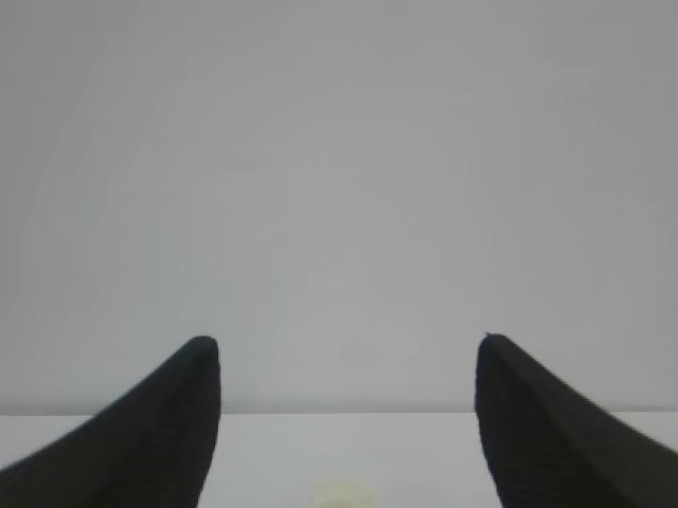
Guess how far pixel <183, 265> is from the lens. I'd say 681 millimeters.
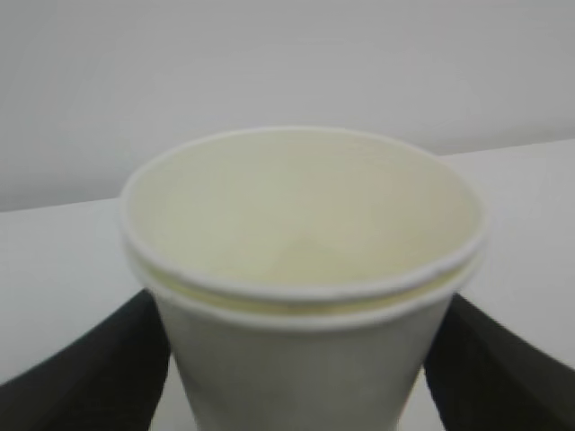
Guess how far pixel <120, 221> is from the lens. I'd say 244 millimeters.
